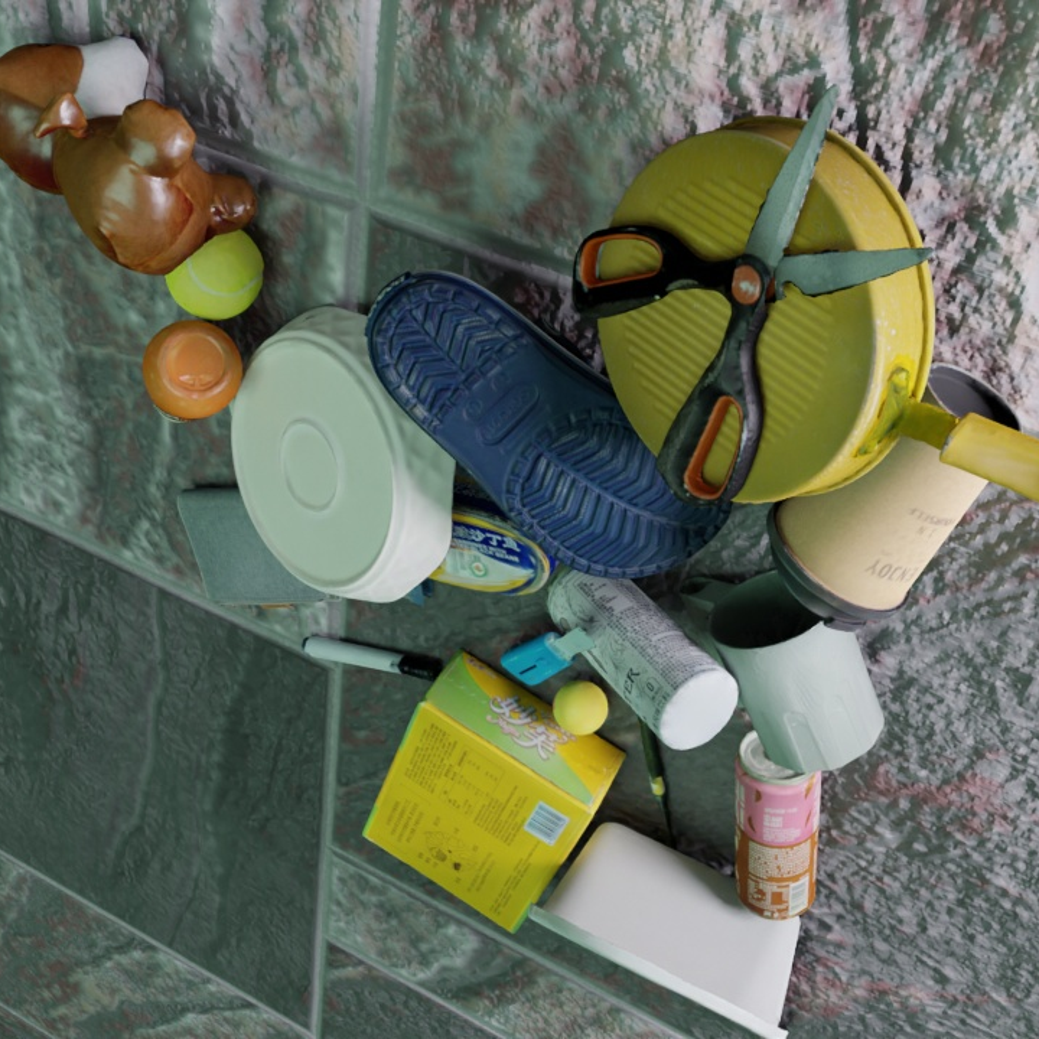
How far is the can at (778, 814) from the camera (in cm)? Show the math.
Edge pixels: (758, 738), (758, 915)
True size across the line of sight ≈ 12.5 cm
Apparent size = 915 - 738 = 177 px
Focal length ≈ 1320 px
Depth = focal length × true size / apparent size = 1320 × 12.5 / 177 = 93.2 cm
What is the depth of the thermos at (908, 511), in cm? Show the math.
Edge pixels: (793, 594), (1008, 404)
True size across the line of sight ≈ 15.8 cm
Apparent size = √((1008 - 793)² + (594 - 404)²) = 287 px
Depth = focal length × true size / apparent size = 1320 × 15.8 / 287 = 72.7 cm
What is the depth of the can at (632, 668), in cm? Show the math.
Edge pixels: (560, 575), (718, 733)
True size across the line of sight ≈ 14.4 cm
Apparent size = √((718 - 560)² + (733 - 575)²) = 223 px
Depth = focal length × true size / apparent size = 1320 × 14.4 / 223 = 85.2 cm
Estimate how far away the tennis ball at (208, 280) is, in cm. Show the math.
Edge pixels: (179, 307), (256, 244)
True size across the line of sight ≈ 6.7 cm
Apparent size = √((256 - 179)² + (307 - 244)²) = 99 px
Depth = focal length × true size / apparent size = 1320 × 6.7 / 99 = 89.3 cm
